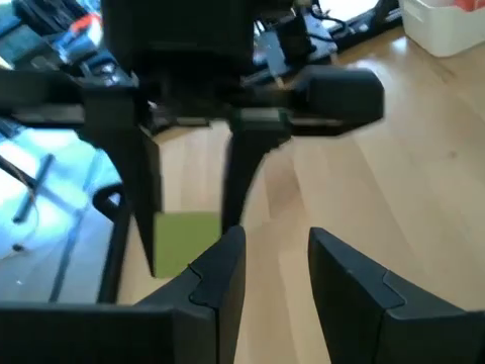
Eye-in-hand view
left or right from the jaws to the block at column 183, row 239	left
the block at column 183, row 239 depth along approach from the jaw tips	0.043 m
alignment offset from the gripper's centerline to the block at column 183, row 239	0.041 m left / 0.023 m down
